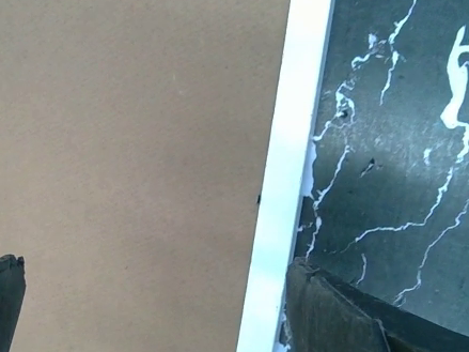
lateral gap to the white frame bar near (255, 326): right 0.05 m
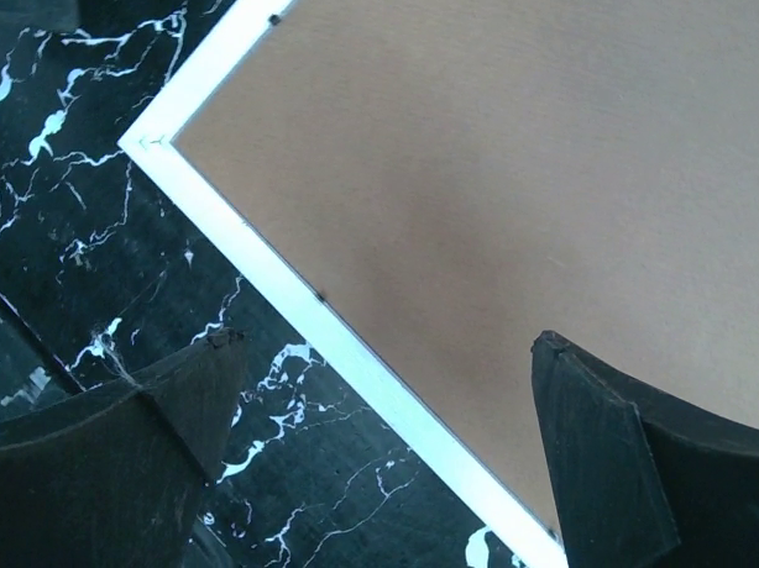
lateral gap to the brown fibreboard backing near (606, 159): right 0.09 m
